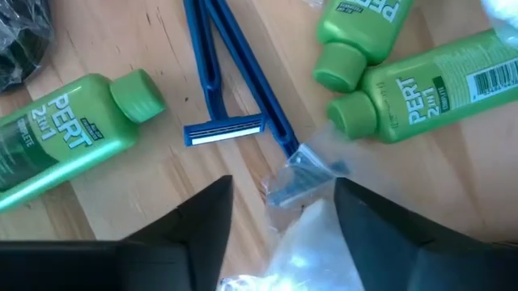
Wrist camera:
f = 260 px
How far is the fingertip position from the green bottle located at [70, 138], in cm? 9.8cm
